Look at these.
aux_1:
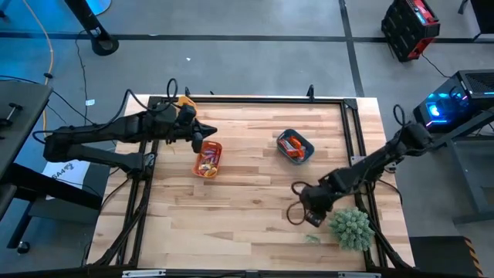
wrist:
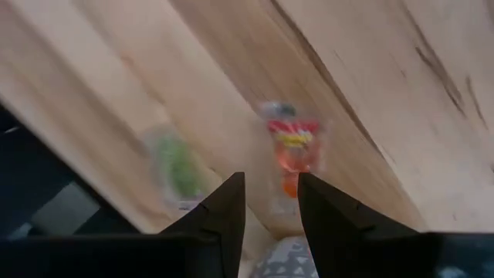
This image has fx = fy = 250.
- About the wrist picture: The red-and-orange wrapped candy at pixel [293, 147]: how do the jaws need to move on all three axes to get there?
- Right by 1.3 centimetres, then up by 0.2 centimetres, then forward by 3.5 centimetres
